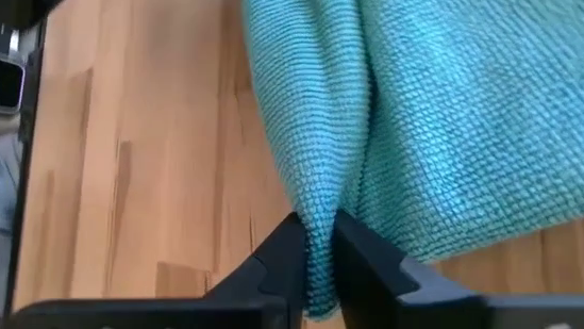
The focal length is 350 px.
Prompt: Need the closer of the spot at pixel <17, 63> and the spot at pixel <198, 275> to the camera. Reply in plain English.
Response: The spot at pixel <198, 275> is the nearer one.

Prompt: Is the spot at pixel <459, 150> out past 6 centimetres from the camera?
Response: Yep.

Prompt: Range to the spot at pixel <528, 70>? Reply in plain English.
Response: I'd say 8.8 centimetres.

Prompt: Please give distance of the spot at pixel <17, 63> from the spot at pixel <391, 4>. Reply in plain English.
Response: Close to 29.5 centimetres.

